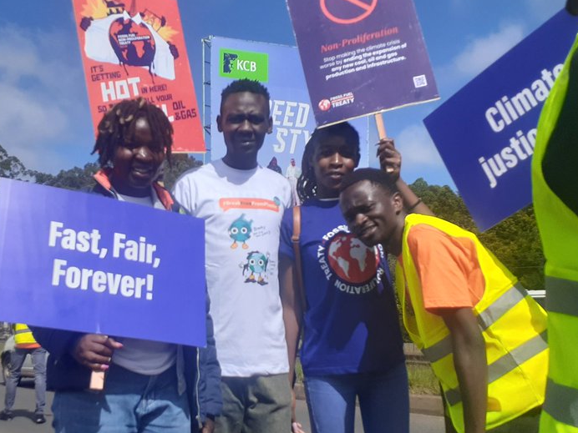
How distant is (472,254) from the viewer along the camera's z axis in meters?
2.44

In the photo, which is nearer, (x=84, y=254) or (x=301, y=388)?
(x=84, y=254)

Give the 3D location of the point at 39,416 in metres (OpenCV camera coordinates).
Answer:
(-3.20, 2.57, 8.93)

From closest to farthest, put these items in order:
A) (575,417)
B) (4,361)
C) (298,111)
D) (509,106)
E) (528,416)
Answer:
(575,417) → (528,416) → (509,106) → (298,111) → (4,361)

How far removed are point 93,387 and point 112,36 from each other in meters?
2.80

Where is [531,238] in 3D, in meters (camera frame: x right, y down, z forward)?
(5.39, 0.49, 16.62)

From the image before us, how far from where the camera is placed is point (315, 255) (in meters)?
3.28

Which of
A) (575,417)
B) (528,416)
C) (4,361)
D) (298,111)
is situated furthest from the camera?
(4,361)

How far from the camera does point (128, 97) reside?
4488 millimetres

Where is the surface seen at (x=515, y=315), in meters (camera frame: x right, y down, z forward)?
(0.74, 0.32, 2.42)

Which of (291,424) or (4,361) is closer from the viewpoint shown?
(291,424)

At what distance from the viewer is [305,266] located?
3.32 m

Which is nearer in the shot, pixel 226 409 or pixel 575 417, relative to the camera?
pixel 575 417

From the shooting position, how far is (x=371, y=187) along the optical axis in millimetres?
2866

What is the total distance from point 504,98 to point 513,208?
0.49 meters

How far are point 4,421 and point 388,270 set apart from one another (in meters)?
7.37

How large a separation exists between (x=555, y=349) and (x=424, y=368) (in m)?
11.5

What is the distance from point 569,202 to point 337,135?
8.45 feet

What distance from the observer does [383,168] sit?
335 cm

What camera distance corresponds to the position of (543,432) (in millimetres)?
1266

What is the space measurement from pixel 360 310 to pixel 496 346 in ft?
2.71

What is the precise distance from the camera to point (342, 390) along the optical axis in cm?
311

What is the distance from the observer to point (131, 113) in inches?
110
